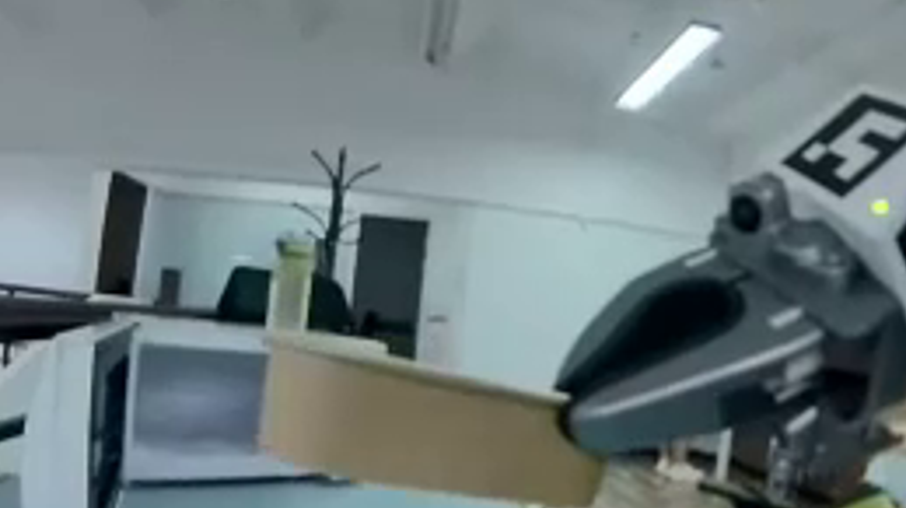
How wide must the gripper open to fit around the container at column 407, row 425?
1.8 in
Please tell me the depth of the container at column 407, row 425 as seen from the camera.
7.3 in
